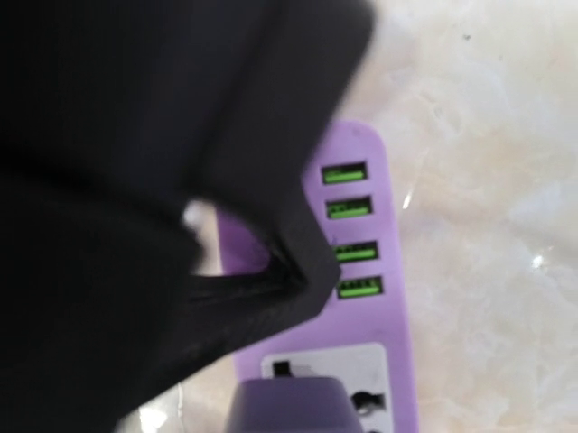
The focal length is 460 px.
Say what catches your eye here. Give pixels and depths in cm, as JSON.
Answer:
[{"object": "dark purple plug", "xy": [289, 406], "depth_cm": 9.1}]

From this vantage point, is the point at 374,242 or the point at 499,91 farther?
the point at 499,91

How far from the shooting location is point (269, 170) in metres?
0.031

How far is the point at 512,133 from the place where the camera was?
0.499ft

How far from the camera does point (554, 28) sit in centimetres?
15.4

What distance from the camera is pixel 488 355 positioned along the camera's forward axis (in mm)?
147

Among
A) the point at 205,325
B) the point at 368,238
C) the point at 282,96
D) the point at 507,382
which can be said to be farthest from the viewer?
the point at 507,382

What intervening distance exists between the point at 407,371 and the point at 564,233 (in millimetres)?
81

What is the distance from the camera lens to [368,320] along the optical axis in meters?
0.120

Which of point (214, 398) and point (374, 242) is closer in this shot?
point (374, 242)

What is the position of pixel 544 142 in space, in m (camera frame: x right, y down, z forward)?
(0.093, -0.027, 0.151)

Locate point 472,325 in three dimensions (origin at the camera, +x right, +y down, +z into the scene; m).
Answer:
(0.064, 0.037, 0.148)

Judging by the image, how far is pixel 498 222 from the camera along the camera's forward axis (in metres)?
0.150

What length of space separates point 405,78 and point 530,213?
64mm

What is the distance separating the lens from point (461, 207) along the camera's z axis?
15.1 centimetres

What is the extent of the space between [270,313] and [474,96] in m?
0.110

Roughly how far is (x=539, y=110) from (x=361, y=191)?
0.084 meters

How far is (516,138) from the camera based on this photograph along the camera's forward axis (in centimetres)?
15.2
